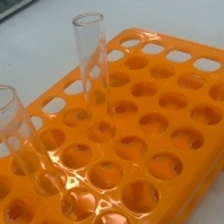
Estimate the camera's range to the orange rack near (197,82). About 20.4 cm.
Do you think the point at (88,74) or the point at (75,50) is closer to the camera? The point at (88,74).
The point at (21,56) — depth? About 34.1 cm.
If I'm looking through this camera, how far away is the point at (223,124)? About 17.1 cm.
